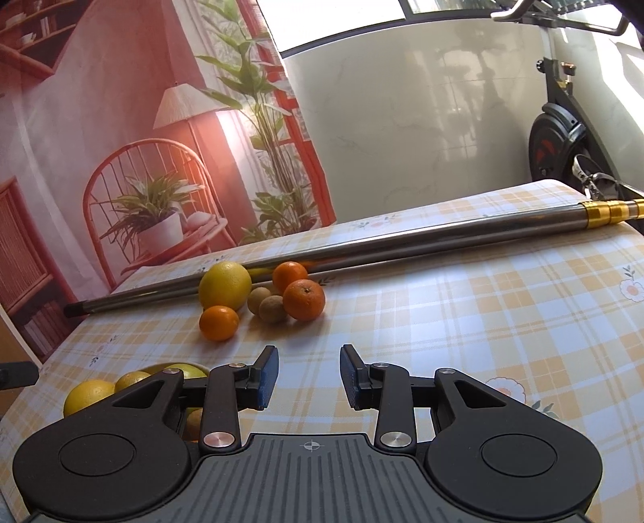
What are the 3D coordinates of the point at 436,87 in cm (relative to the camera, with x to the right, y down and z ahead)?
(55.6, -84.3, 101.6)

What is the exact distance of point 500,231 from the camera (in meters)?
0.254

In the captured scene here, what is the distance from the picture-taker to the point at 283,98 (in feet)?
3.321

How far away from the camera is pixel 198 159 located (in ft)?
2.724

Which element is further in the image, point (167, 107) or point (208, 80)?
point (208, 80)

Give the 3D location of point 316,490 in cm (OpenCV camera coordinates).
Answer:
(0.1, 3.7, 4.4)

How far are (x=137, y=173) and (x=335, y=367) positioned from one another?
0.791 meters

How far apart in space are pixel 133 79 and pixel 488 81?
4.498 feet

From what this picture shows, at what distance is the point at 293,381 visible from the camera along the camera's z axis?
21.5 cm

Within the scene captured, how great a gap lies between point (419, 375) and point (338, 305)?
11.4 centimetres

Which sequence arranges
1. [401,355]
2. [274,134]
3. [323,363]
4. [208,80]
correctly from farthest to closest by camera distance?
1. [274,134]
2. [208,80]
3. [323,363]
4. [401,355]

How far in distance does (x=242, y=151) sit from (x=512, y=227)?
897 mm

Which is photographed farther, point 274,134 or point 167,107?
point 274,134

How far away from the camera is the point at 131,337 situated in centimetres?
36.2

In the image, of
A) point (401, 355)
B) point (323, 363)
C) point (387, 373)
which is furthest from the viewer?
point (323, 363)

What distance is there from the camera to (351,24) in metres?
1.028

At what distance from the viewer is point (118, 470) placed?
4.1 centimetres

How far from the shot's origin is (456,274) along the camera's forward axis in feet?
0.821

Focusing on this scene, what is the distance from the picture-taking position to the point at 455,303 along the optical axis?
0.725 ft

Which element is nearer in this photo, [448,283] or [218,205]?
[448,283]

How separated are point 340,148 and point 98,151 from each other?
39.03 inches

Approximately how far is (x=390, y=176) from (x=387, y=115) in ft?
0.933

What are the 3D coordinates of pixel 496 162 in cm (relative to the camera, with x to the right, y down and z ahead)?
(87.1, -55.5, 111.9)
